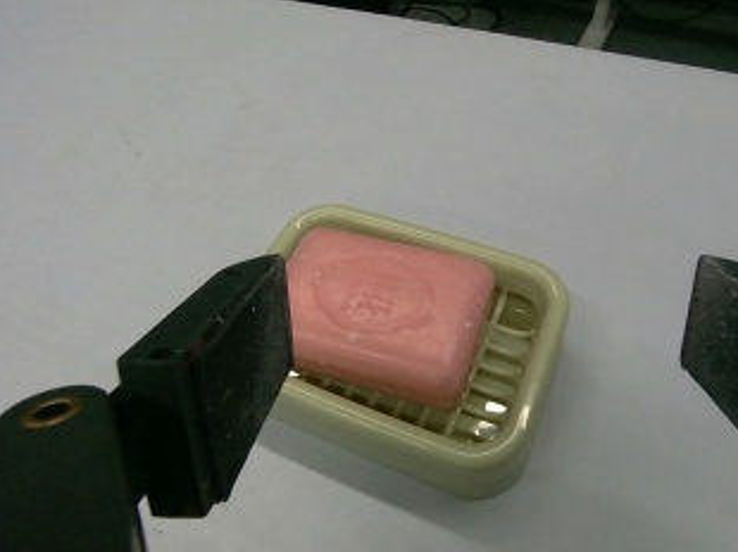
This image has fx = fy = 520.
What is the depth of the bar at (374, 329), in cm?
19.5
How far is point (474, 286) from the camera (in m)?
0.18
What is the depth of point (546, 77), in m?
0.33
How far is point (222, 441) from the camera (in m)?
0.07
